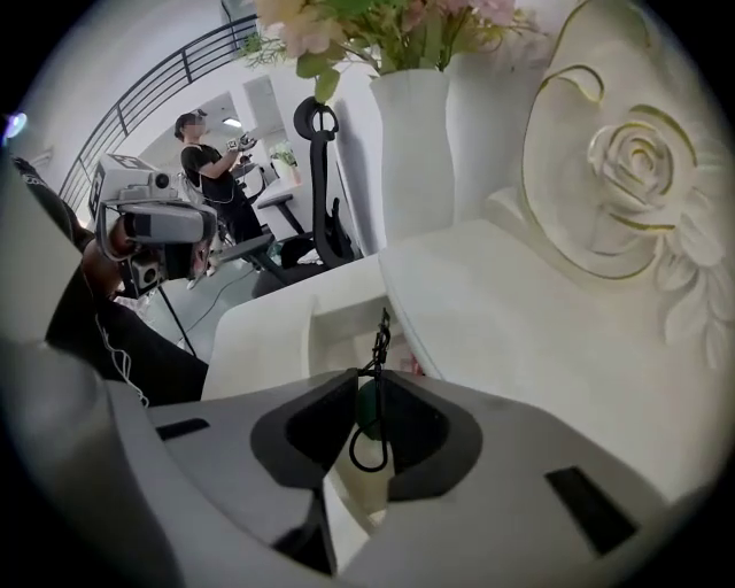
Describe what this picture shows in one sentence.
A fisheye view shows a grey and black gripper holding a dark looped cord over an open compartment in white furniture, with flowers beside it and a person in the background.
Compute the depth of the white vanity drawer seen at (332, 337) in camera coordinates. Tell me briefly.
Depth: 17.2 centimetres.
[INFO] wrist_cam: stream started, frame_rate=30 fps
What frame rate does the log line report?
The log line reports a frame rate of 30 fps.
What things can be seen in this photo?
A gripper, a black looped cord, white furniture with a carved rose, a white vase of flowers, a black railing, camera-like equipment and a person in a cap.
